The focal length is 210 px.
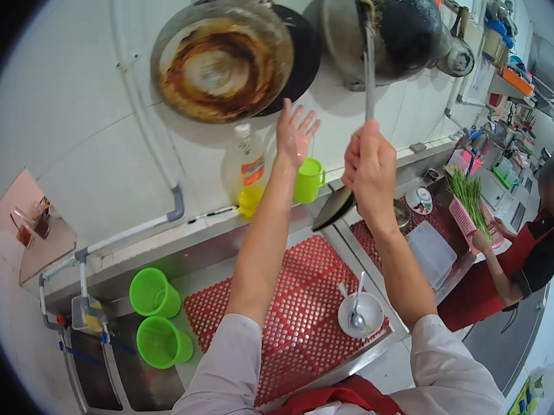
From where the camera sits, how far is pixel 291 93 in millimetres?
443

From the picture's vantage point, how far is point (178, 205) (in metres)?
0.525

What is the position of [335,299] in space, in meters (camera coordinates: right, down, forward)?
(0.193, 0.315, 0.658)

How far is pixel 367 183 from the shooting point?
21.2 centimetres

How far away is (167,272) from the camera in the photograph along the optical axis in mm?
713

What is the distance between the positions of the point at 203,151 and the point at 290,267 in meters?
0.495

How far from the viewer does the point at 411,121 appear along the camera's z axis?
29.89 inches

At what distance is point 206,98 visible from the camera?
337mm

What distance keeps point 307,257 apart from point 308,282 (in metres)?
0.096

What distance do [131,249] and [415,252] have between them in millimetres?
1070

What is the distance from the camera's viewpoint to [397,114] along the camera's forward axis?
27.94 inches

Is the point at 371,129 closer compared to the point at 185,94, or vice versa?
the point at 371,129

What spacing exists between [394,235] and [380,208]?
4.6 centimetres

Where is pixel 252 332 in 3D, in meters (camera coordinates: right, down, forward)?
(-0.037, 0.165, 0.247)

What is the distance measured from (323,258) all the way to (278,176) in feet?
1.591

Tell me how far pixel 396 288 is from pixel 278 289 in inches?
19.24

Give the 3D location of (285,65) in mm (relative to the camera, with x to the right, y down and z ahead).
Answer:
(8, -239, 299)

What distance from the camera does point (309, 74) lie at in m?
0.407

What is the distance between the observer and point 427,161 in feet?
3.145
